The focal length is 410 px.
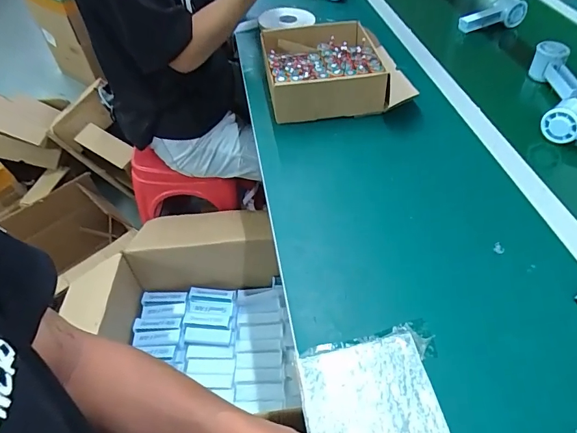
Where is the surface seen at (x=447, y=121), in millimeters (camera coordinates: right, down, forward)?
(246, -146, 605)

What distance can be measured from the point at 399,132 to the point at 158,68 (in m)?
0.453

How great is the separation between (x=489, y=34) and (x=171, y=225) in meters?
0.893

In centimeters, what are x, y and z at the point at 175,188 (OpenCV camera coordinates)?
(-28.4, -7.1, 107.6)

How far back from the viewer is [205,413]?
347mm

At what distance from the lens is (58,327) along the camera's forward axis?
0.377 meters

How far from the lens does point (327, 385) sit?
0.387m

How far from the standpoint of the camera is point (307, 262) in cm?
49.4

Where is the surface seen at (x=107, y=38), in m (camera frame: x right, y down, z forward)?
(-0.323, -0.322, 0.764)

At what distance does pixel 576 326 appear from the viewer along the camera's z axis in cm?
41.0

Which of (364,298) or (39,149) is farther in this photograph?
(39,149)

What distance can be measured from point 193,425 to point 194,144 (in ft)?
2.237

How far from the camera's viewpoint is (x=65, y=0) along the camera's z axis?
1.776 m

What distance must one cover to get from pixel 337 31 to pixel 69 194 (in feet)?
3.049

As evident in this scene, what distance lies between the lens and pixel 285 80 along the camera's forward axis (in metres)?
0.621

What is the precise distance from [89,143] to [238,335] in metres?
0.739

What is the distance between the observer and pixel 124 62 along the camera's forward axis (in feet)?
2.553

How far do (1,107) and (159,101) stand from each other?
3.367 feet

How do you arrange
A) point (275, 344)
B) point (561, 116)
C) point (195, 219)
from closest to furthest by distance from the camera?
1. point (561, 116)
2. point (275, 344)
3. point (195, 219)

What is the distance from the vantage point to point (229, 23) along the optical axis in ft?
2.449

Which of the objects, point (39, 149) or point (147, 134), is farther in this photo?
point (39, 149)

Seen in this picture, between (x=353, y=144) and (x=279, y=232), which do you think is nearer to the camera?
(x=279, y=232)

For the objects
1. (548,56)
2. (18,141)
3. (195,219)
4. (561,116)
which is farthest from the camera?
(18,141)
